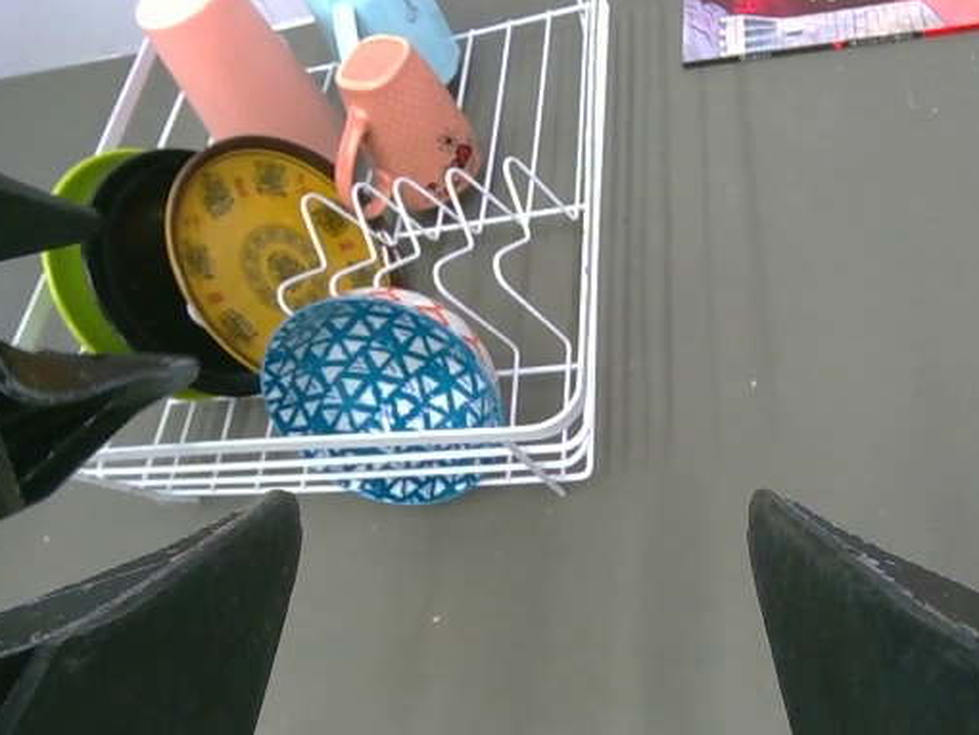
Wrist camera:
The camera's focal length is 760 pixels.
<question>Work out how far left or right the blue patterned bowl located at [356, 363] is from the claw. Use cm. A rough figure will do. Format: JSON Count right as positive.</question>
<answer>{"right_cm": -9}</answer>
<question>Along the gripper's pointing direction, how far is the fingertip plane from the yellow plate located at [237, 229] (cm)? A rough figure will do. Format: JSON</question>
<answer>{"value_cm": 26}</answer>
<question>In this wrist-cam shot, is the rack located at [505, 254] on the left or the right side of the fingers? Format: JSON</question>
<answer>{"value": "left"}</answer>
